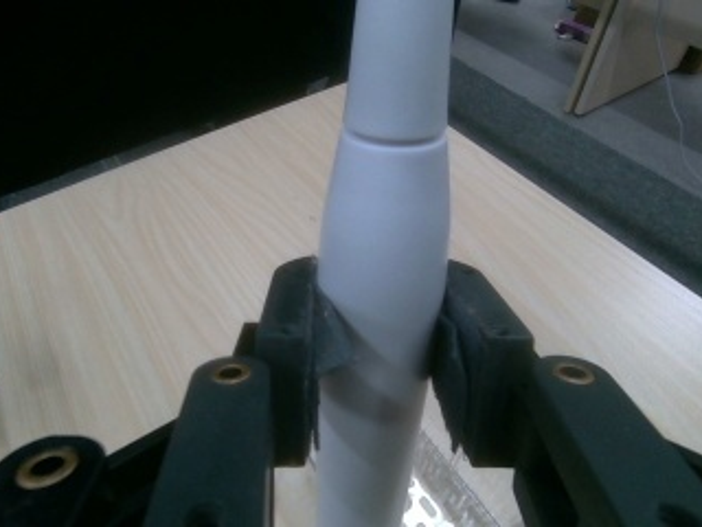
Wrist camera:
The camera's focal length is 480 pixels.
the toothbrush located at (382, 273) further than 6 cm from cam
(Y/N)
Answer: Y
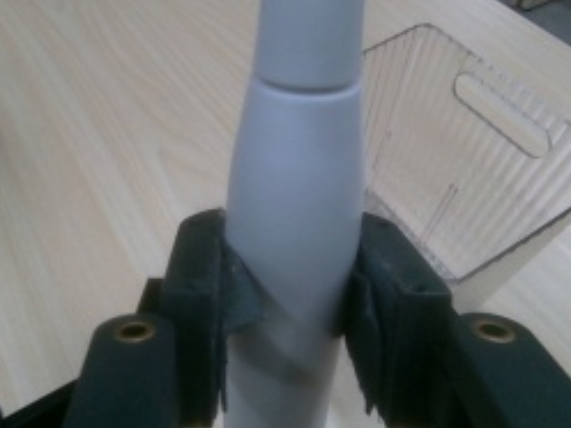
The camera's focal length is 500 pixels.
the box located at (486, 171) further than 11 cm from cam
(Y/N)
Answer: Y
